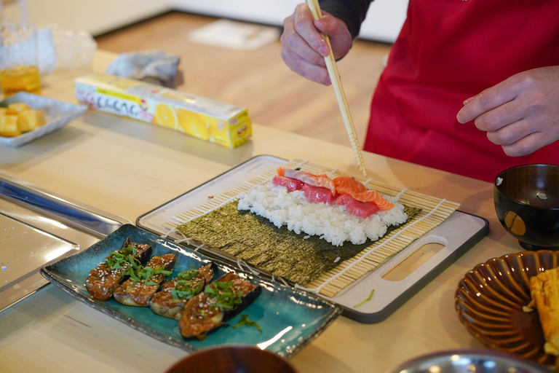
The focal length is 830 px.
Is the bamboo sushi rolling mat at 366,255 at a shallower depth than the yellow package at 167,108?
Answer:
yes
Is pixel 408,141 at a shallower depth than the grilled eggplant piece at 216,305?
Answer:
no
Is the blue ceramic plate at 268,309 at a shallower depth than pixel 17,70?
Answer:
yes
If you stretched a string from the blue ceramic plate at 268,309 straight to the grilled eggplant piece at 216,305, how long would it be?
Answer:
roughly 5.2 centimeters
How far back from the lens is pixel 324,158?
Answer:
roughly 116.2 centimeters
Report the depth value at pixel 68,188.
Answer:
roughly 110.8 centimeters
